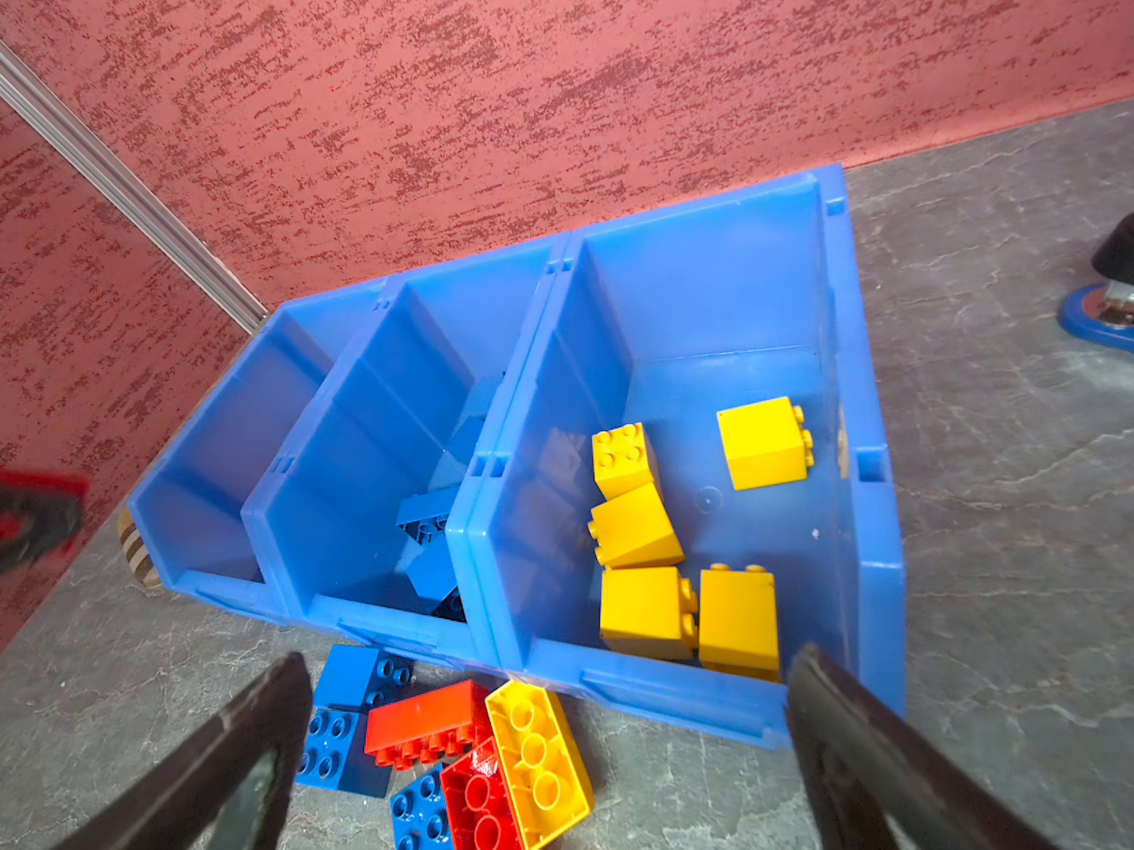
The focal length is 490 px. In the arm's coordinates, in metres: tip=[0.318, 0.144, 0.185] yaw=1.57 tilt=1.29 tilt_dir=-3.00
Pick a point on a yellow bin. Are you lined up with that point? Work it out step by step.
Yellow bin: pixel (864, 462)
Spot straight below the gripper: (717, 821)
Offset right in the picture ≈ 0.085 m
Offset up in the picture ≈ 0.070 m
Picture right, in the arm's axes = (cos(yaw), sin(yaw)) = (cos(1.57), sin(1.57)) = (0.001, 1.000)
Picture up, in the arm's axes = (-sin(yaw), cos(yaw)) = (-1.000, 0.001)
Move = offset right × picture right + offset up × picture up = 0.085 × (0.001, 1.000) + 0.070 × (-1.000, 0.001) = (-0.070, 0.085) m
New position = tip + move = (0.318, 0.144) + (-0.070, 0.085) = (0.248, 0.229) m
Distance to move = √((-0.070)² + 0.085²) = 0.110 m
Lined up (within 0.02 m)? 0.110 ≥ 0.02, so no
